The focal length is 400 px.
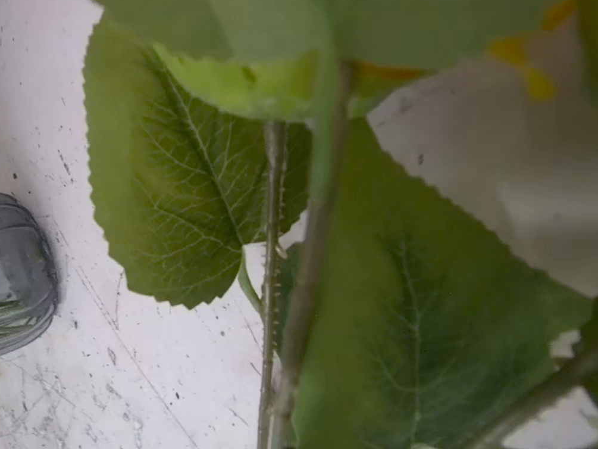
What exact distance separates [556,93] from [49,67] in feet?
0.688

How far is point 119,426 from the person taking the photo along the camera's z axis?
23.7 centimetres

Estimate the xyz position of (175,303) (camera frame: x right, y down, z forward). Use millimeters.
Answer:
(-36, 21, 110)

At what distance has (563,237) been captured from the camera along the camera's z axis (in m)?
0.107

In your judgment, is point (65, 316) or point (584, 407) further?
point (65, 316)

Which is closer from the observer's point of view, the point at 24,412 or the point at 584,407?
the point at 584,407

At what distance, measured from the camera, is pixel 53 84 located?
0.191 metres

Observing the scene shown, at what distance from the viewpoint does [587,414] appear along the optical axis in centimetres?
11.3

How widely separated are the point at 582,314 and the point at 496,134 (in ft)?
0.139

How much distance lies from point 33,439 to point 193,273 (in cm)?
36.9

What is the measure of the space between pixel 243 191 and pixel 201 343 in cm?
8.7

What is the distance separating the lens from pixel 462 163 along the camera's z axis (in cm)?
11.3

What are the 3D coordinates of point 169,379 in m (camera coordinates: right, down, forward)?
(-0.068, 0.076, 0.198)

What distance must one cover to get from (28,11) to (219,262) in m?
0.177

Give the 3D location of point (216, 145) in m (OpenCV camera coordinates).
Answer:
(-0.025, -0.022, 0.119)

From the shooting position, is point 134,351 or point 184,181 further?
point 134,351

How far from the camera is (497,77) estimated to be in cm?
10.6

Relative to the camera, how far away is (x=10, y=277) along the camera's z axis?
0.206 m

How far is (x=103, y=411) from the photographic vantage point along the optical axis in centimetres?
24.6

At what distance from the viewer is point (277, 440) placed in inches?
3.88

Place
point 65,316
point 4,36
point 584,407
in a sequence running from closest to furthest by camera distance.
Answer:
point 584,407, point 4,36, point 65,316

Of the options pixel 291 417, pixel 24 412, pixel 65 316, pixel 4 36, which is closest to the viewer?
pixel 291 417
